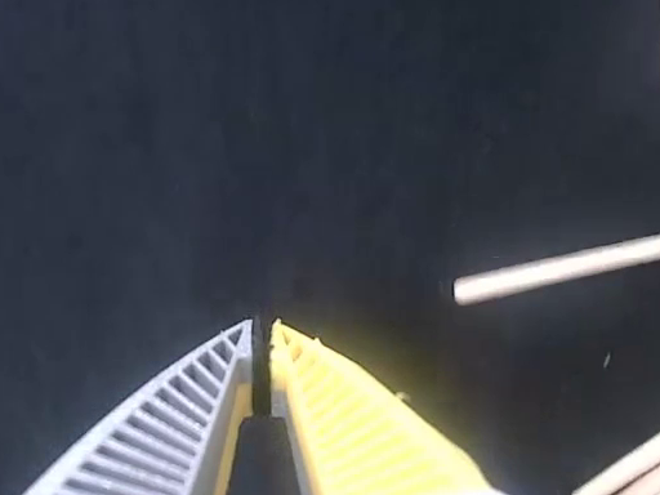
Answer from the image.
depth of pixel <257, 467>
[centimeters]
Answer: I'd say 17.4 cm.
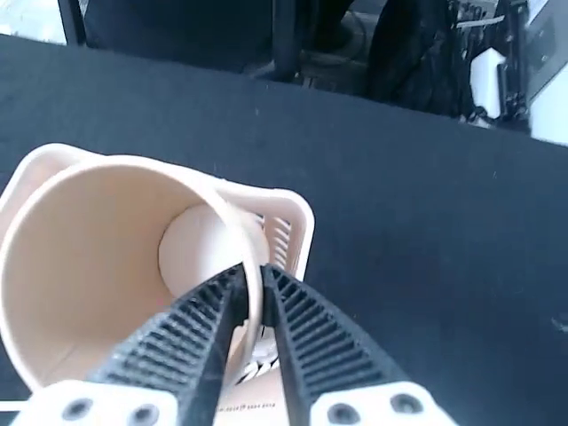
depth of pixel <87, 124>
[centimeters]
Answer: I'd say 39.4 cm.
